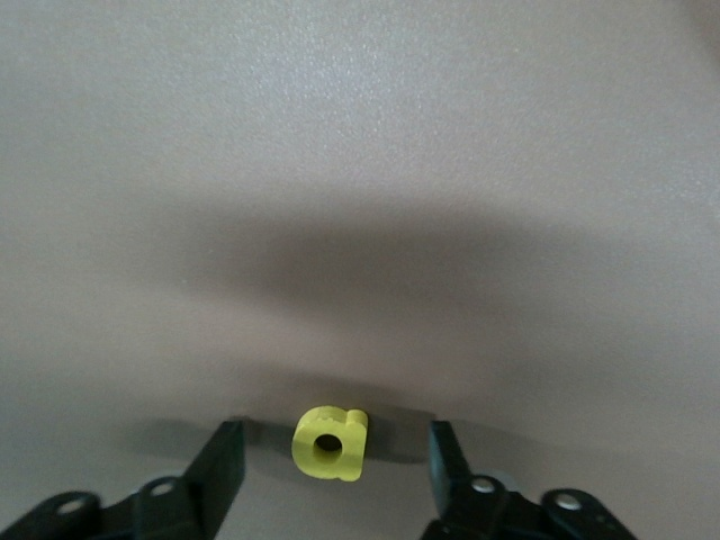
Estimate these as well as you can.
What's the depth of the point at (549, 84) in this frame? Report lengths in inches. The depth is 5.0 in.
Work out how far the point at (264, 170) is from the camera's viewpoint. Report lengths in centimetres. I'd estimate 13.4 cm.
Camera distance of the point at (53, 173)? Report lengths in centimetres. About 13.4 cm.
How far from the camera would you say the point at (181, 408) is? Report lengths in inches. 6.0 in from the camera.
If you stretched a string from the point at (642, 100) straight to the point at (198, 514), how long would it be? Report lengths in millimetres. About 173 mm, straight-line.
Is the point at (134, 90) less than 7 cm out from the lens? Nope.
